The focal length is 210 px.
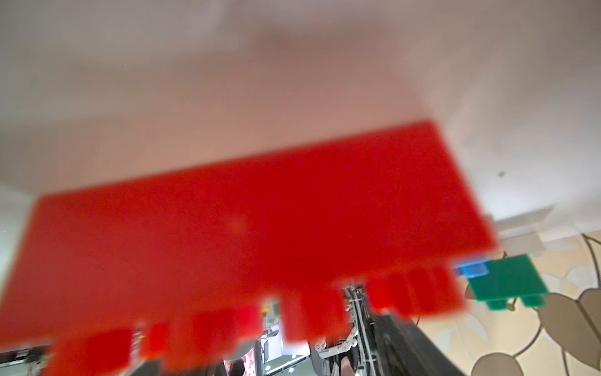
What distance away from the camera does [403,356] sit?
7.2 centimetres

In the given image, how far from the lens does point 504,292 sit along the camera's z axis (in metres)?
0.115

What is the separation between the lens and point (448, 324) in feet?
1.990

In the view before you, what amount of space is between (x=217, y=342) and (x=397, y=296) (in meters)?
0.034

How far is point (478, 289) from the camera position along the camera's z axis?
123 mm

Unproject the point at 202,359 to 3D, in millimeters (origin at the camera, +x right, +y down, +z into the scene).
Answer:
(-17, 28, 36)

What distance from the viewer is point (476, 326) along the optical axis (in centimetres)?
56.7

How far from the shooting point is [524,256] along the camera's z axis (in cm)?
11.4

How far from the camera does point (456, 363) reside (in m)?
0.578

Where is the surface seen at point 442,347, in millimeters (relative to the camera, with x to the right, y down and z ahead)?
(413, 435, 606)

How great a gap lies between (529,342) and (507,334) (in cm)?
3.7

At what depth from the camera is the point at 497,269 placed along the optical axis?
0.391 feet

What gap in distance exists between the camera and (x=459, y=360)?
22.65 inches

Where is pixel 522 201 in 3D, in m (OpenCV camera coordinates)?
(0.099, 0.006, 0.092)

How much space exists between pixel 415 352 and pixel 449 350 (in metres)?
0.762
